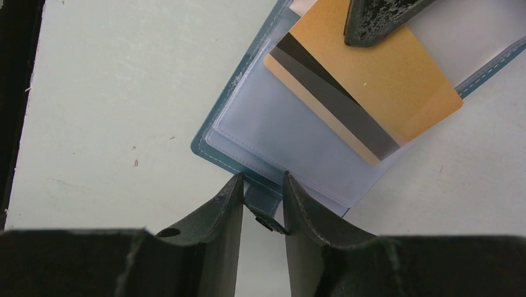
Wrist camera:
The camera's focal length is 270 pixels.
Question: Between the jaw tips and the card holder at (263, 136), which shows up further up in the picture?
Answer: the card holder at (263, 136)

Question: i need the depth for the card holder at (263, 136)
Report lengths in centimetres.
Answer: 14.1

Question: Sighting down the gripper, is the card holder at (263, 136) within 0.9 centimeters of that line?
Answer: nope

